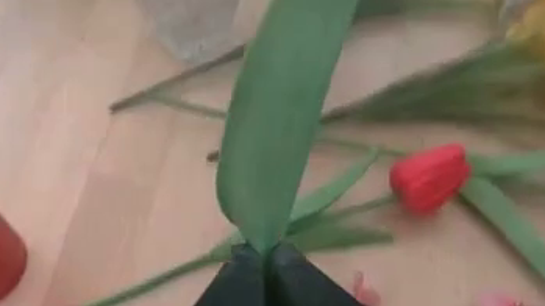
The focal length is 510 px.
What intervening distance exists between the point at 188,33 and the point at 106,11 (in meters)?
0.09

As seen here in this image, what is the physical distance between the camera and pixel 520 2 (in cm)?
39.1

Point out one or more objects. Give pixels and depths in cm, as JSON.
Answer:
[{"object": "broad green leaf", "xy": [300, 69], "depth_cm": 11.0}, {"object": "red tulip", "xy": [428, 177], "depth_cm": 28.9}]

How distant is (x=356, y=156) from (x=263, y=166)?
22.9 centimetres

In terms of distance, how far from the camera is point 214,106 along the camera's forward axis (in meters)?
0.35

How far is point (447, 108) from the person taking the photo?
0.35m

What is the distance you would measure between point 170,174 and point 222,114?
0.06 meters

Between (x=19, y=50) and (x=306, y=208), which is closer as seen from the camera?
(x=306, y=208)

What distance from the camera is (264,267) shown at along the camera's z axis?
0.10m

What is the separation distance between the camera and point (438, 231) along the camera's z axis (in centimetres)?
30.9

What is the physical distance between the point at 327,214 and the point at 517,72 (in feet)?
0.51

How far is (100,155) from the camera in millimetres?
322

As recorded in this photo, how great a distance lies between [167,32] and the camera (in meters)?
0.35

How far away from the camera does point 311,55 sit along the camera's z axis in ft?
0.36

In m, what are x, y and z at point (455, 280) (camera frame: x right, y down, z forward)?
(0.101, 0.072, 0.293)

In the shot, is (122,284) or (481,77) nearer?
(122,284)

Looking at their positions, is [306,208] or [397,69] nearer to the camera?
[306,208]

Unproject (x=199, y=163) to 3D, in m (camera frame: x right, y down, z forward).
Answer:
(-0.048, 0.007, 0.324)
